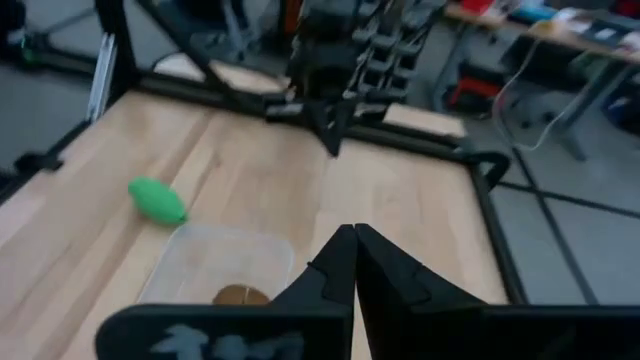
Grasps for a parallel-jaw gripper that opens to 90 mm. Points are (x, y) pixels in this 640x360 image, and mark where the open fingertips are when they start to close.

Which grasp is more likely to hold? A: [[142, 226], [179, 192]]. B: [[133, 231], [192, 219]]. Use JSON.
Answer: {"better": "A", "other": "slips"}

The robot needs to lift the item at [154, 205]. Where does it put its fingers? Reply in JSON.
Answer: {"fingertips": [[128, 212], [184, 198]]}

